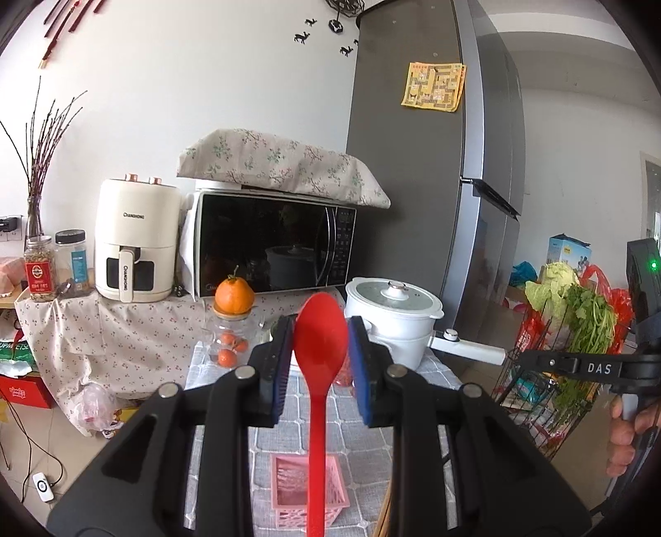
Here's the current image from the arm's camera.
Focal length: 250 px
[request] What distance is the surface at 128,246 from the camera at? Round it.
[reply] 46cm
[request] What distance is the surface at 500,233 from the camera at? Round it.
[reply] 82cm
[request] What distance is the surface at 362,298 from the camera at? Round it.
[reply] 53cm
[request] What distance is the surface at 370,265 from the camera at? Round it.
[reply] 94cm
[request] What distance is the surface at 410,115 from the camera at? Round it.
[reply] 75cm
